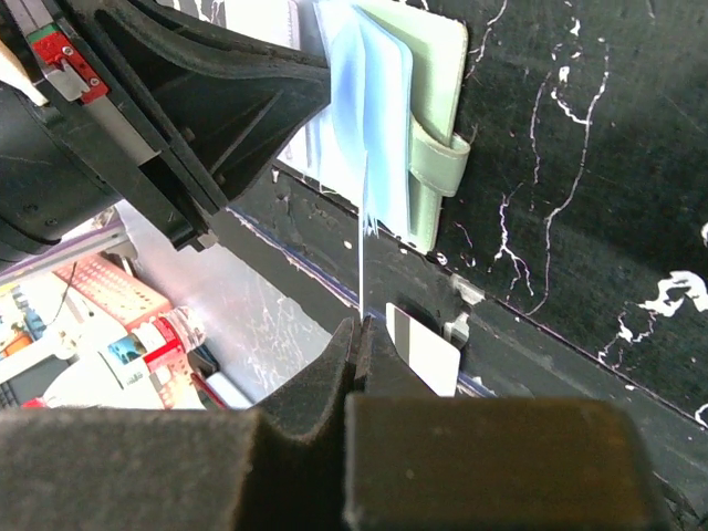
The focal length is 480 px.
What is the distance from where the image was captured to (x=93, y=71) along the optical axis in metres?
0.132

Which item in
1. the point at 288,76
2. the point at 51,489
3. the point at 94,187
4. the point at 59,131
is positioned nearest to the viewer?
the point at 51,489

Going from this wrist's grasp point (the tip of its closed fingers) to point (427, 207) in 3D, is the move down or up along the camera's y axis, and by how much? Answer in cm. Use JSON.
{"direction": "up", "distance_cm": 4.5}

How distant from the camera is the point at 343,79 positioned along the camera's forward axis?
0.688ft

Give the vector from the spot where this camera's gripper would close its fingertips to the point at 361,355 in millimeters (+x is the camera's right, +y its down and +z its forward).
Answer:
(-1, 1, -43)

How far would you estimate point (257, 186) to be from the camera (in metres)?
0.361

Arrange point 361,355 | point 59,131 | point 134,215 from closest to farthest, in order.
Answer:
point 361,355 → point 59,131 → point 134,215

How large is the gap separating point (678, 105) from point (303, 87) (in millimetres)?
143

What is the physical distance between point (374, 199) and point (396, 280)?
0.193 ft

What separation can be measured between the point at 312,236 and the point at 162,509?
302 millimetres

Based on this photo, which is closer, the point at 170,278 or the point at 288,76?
the point at 288,76

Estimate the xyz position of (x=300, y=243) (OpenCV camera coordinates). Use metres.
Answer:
(-0.038, -0.015, 0.346)

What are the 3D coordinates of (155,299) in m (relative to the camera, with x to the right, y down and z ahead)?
(-0.314, 0.054, 0.784)

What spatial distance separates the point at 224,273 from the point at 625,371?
16.06 inches

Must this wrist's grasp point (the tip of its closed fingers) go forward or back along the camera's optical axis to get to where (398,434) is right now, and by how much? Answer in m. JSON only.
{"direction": "back", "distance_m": 0.118}

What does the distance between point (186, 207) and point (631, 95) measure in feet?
0.527

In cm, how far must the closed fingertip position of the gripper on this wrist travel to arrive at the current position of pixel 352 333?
2.6

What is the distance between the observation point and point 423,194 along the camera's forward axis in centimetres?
21.4

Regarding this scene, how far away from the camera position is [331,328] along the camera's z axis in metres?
0.362

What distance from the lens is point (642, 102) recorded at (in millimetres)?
135

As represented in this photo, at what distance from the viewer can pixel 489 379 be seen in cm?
25.0

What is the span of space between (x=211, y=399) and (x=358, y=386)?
2.212ft

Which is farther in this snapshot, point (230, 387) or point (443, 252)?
point (230, 387)

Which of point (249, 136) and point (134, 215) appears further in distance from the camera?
point (134, 215)

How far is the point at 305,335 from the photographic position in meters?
0.412

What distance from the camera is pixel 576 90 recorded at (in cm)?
14.8

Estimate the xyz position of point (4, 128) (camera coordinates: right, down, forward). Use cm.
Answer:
(-10.2, -4.0, 14.6)
